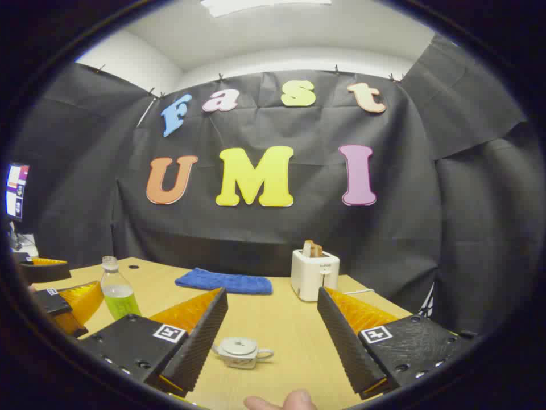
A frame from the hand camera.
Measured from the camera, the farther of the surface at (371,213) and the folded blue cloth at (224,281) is the surface at (371,213).
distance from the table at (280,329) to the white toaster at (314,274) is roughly 9 inches
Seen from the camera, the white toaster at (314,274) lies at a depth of 19 inches.
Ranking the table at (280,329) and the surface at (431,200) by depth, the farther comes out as the surface at (431,200).
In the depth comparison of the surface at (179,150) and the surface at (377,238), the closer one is the surface at (377,238).
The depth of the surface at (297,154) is 31 inches.
